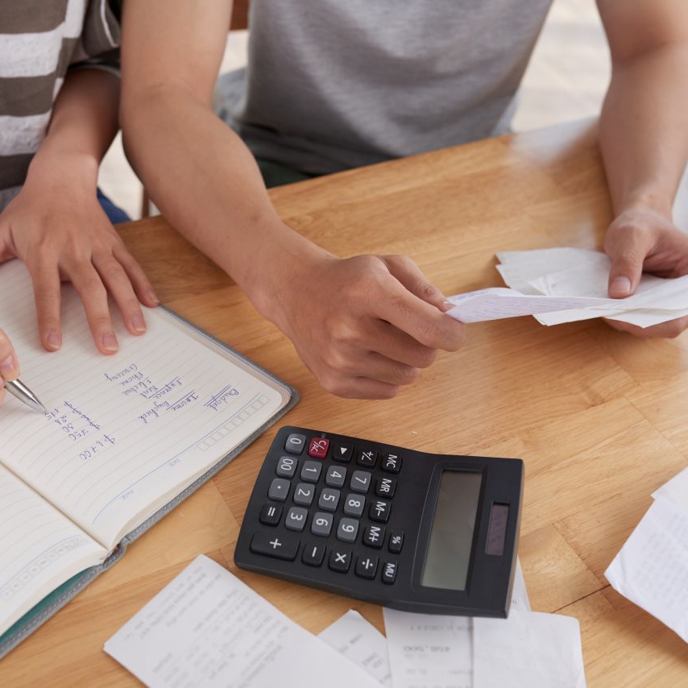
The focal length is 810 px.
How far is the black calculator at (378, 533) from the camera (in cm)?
52.9
